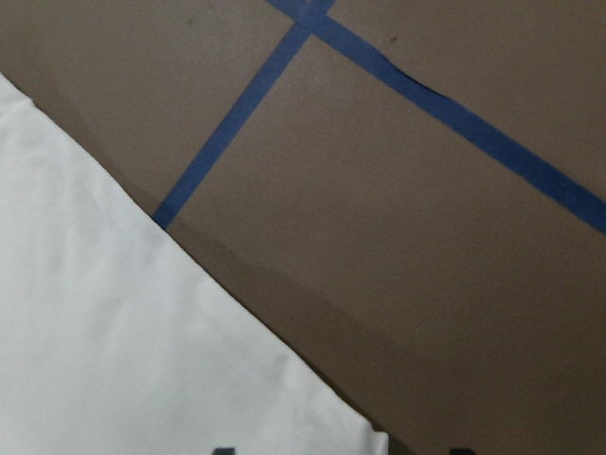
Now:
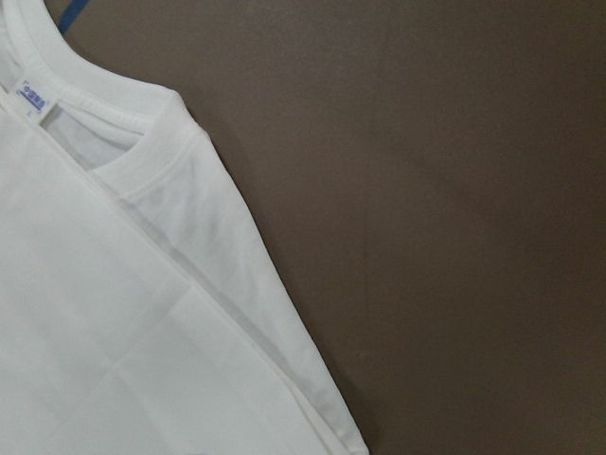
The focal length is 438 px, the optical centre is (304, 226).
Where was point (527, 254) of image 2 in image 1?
out of view
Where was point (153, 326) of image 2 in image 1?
out of view
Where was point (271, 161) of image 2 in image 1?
out of view
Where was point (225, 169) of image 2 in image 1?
out of view
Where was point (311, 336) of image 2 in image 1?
out of view
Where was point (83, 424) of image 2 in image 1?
out of view
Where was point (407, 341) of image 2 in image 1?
out of view
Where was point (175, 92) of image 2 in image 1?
out of view
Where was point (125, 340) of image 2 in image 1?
out of view
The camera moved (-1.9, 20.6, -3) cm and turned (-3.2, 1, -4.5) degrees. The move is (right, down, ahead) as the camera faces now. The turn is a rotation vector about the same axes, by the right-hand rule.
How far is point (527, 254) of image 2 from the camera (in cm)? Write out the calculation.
Same point in image 1: out of view, so can't triangulate
Depth ≈ 18.4 cm
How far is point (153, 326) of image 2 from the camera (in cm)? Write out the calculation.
Same point in image 1: out of view, so can't triangulate
Depth ≈ 22.8 cm
